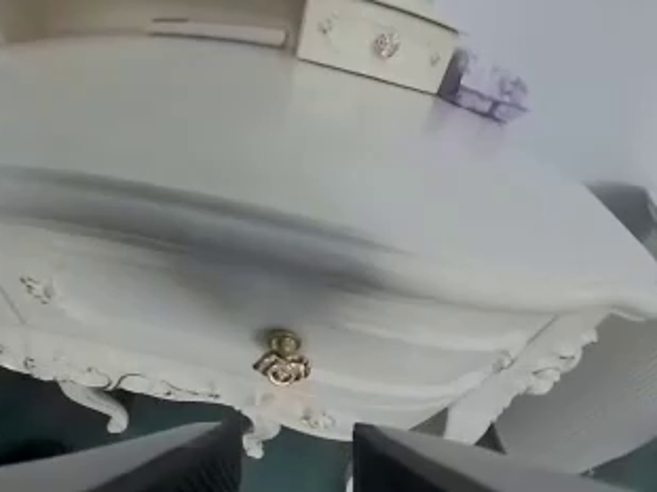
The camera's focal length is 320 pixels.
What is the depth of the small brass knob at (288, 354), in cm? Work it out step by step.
True size: about 3.0 cm
Opposite edges: (275, 385), (297, 337)
Size in pixels = sqrt((297 - 275)^2 + (385 - 337)^2) = 53 px
Depth = focal length * true size / size in pixels = 320 * 3.0 / 53 = 18.1 cm
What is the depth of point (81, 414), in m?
0.649
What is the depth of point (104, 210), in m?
0.112
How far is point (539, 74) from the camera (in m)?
0.409
